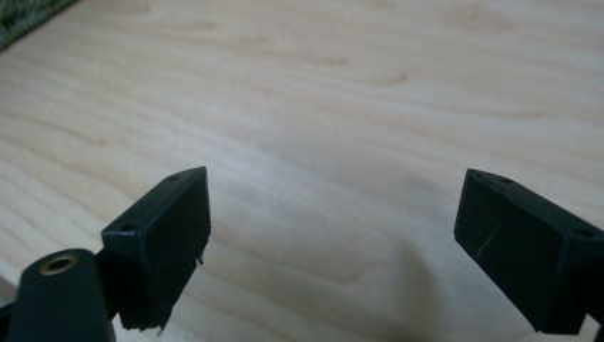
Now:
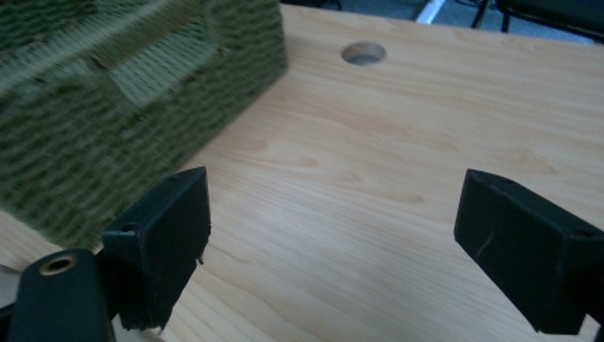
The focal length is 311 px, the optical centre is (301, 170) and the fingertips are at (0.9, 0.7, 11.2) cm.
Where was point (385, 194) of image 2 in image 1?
[300, 56]
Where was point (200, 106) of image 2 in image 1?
out of view
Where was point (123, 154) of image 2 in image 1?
out of view
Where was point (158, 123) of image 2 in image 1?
out of view
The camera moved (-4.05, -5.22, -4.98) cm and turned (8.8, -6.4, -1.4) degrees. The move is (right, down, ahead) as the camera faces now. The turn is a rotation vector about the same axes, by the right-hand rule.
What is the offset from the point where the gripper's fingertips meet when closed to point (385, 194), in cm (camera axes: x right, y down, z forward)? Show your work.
Match in image 1: (300, 56)
Lens distortion: small
Corrected for the turn = (300, 56) rotated by (-8.8, 6.4, 1.4) degrees = (336, 108)
Shift in y = 108 - 194 = -86 px
Pixels from centre = 108 - 170 = -62 px
Depth = (focal length × move down - pixels from centre × move ahead) / shift = (311 × (-5.22) - (-62) × (-4.98)) / (-86) = (-1623.42 - 308.76) / (-86) = -1932.18 / (-86) = 22.5 cm
Right of the camera = (x - centre x) × depth / focal length = (385 - 301) × 22.5 / 311 = 6.1 cm
Down from the camera = (y - centre y) × depth / focal length = (194 - 170) × 22.5 / 311 = 1.7 cm
From the fingertips = (right, down, depth) - fingertips = (6.1, 1.7, 22.5) - (0.9, 0.7, 11.2) = (5.2, 1.0, 11.3) cm
Between the fingers? no
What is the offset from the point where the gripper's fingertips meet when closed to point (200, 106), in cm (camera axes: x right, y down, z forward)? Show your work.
Match in image 1: out of view, so can't triangulate
Depth by eye ≈ 25.5 cm
Right of the camera = (x - centre x) × depth / focal length = (200 - 301) × 25.5 / 311 = -8.3 cm
Down from the camera = (y - centre y) × depth / focal length = (106 - 170) × 25.5 / 311 = -5.2 cm
From the fingertips = (right, down, depth) - fingertips = (-8.3, -5.2, 25.5) - (0.9, 0.7, 11.2) = (-9.2, -5.9, 14.3) cm
Between the fingers? no
